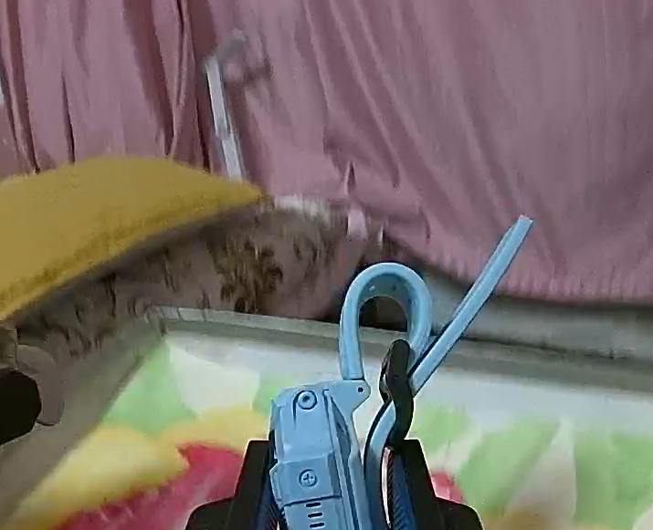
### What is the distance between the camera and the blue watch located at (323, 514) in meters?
The camera is 0.090 m from the blue watch located at (323, 514).

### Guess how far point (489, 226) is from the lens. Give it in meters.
The camera is 1.230 m from point (489, 226).

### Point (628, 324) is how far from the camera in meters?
Maybe 1.164 m.

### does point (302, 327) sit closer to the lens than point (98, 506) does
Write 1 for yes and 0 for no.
0

